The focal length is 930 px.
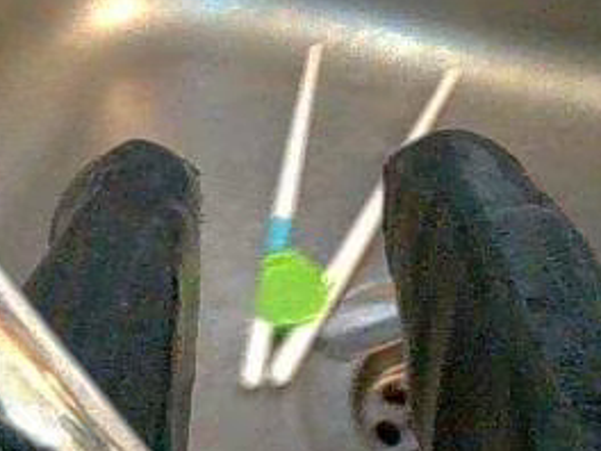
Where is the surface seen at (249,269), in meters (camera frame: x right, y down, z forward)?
(-0.018, 0.014, 0.309)

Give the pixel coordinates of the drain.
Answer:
[397, 411]

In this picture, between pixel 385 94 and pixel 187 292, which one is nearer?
pixel 187 292

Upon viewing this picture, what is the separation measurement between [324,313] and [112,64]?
131 mm

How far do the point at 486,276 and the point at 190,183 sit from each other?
0.099 ft

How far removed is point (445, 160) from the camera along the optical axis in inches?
3.53

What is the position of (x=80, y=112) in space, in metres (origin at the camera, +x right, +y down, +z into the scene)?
(-0.084, -0.043, 0.340)

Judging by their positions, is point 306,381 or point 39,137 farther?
point 39,137

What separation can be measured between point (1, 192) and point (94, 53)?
71mm

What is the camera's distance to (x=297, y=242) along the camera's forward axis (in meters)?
0.316

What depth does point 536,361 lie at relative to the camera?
6.6cm

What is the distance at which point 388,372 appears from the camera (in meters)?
0.294

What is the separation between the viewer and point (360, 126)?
347 millimetres

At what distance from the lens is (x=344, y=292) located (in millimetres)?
306

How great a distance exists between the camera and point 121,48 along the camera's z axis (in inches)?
13.89

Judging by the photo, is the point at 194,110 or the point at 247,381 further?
the point at 194,110

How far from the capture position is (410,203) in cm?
9.2
